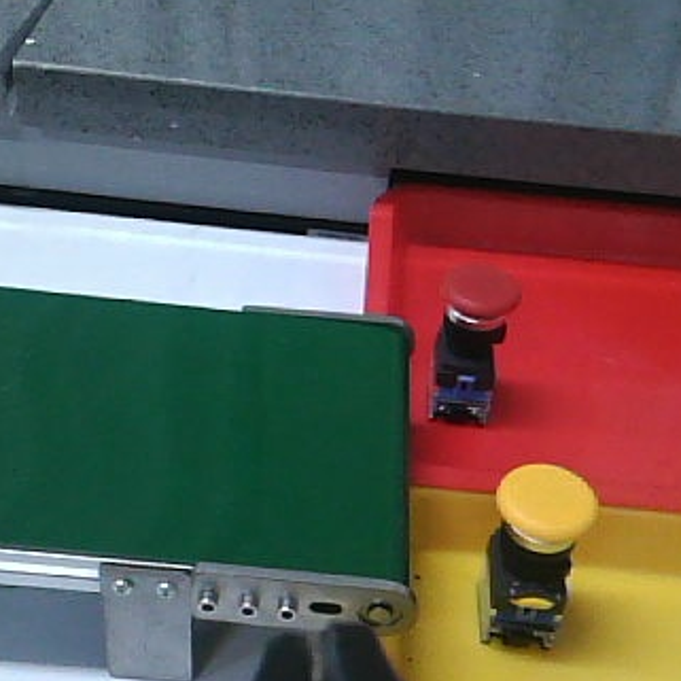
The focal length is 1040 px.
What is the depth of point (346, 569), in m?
0.373
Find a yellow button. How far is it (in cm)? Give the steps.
Position in the image: (546, 503)
Edges: (514, 470), (578, 535)
Size in the image = √((578 − 514)² + (535 − 470)²) = 91 px
True size ≈ 3.5 cm
Depth = focal length × true size / size in the image = 1040 × 3.5 / 91 = 40.0 cm
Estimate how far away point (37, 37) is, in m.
0.610
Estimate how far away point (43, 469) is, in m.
0.398
